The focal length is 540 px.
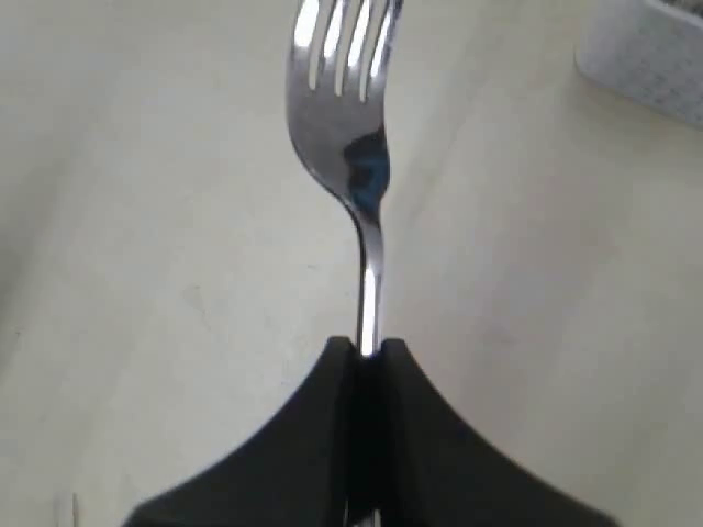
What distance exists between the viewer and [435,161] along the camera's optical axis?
10.54 inches

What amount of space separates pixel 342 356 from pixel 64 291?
0.232m

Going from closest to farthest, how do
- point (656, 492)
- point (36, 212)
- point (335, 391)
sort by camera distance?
point (335, 391), point (656, 492), point (36, 212)

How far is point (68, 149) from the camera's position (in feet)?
0.949

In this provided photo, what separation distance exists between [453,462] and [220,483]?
0.029 m

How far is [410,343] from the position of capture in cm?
26.4

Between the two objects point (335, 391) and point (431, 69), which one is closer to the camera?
point (335, 391)

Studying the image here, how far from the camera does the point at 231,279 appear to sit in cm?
27.5

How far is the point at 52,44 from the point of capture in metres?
0.294

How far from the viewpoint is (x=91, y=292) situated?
0.283 metres

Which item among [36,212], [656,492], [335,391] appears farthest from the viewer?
[36,212]

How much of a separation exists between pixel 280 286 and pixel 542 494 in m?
0.218

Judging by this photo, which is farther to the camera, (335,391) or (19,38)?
(19,38)

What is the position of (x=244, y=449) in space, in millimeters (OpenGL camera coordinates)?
(-14, -28, -72)

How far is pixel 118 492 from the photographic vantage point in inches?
10.82

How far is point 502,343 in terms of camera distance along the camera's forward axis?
26.0 centimetres

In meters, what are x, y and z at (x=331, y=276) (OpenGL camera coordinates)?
(-0.010, -0.017, -0.269)

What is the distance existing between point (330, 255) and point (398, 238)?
0.115 feet

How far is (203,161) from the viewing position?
280mm

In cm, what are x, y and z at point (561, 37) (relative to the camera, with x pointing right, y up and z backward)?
(10.3, 9.9, -26.6)

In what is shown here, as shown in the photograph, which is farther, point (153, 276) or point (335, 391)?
point (153, 276)

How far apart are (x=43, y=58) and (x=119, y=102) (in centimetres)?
5.1

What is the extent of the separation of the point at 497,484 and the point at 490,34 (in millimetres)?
249
